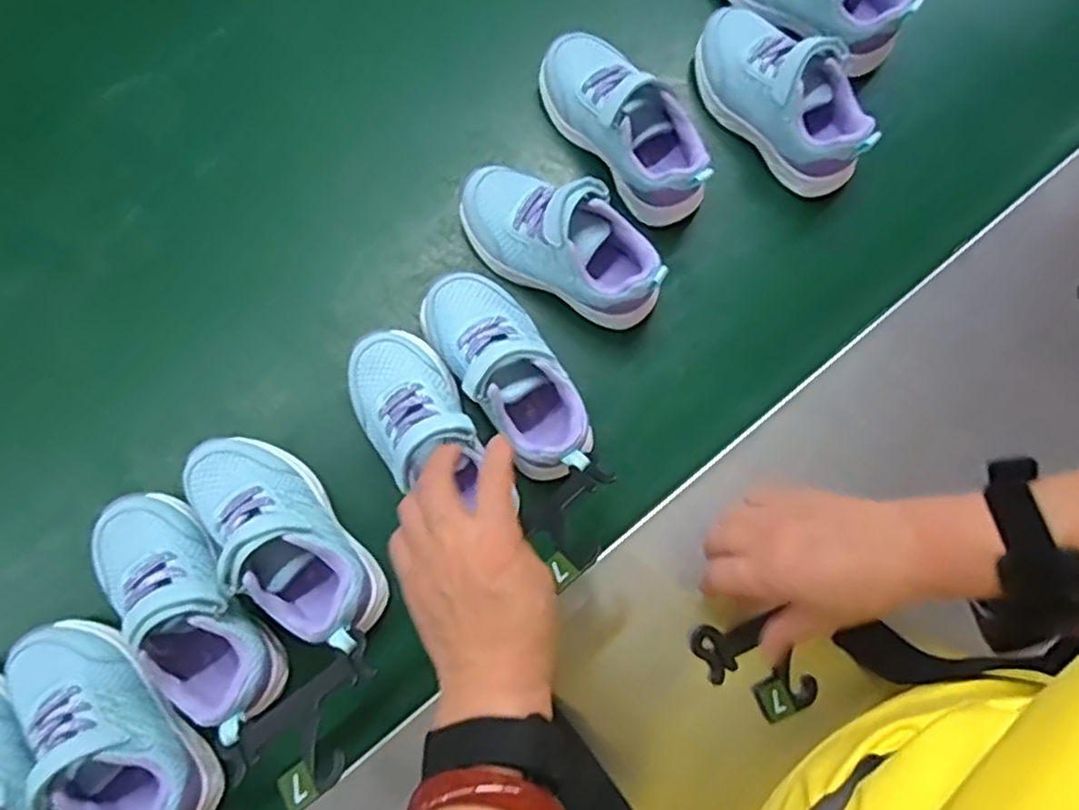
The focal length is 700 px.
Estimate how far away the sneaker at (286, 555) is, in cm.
46.8
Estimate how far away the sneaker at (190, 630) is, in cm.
45.5
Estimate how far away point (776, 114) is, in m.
0.508
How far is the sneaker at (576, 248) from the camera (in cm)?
50.9
